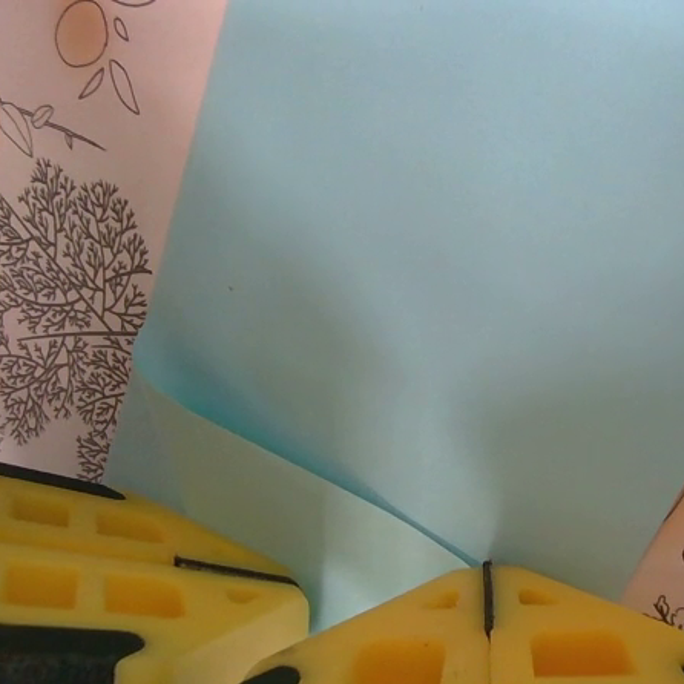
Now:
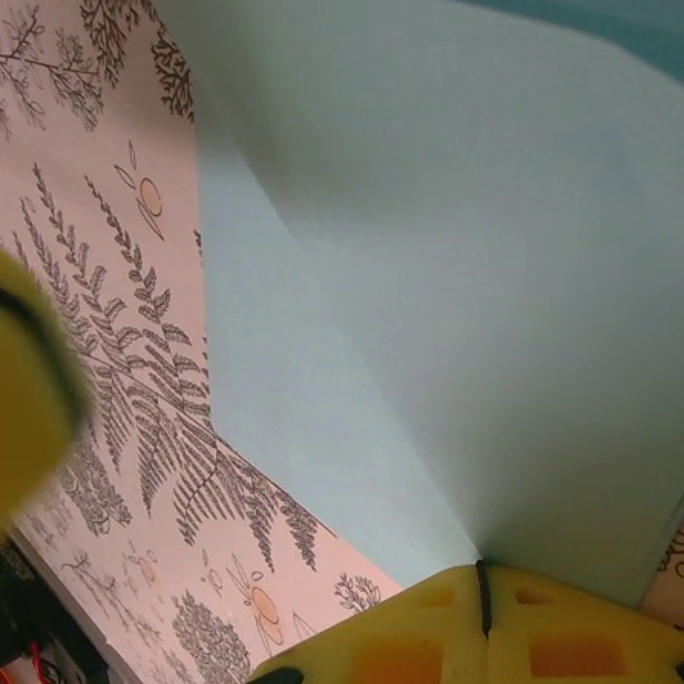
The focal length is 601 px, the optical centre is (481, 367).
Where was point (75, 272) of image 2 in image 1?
out of view
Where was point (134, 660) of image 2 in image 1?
out of view
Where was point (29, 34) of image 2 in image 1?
out of view
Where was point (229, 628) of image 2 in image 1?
out of view
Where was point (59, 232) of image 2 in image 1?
out of view
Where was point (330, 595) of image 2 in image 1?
out of view
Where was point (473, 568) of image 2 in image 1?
on the gripper
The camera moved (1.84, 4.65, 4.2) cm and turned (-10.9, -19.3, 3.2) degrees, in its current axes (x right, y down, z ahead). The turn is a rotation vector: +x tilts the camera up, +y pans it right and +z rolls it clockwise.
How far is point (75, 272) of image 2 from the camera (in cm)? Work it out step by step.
Same point in image 1: out of view, so can't triangulate
Estimated depth ≈ 15.4 cm
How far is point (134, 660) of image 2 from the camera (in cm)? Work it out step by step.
Same point in image 1: out of view, so can't triangulate
Estimated depth ≈ 26.6 cm
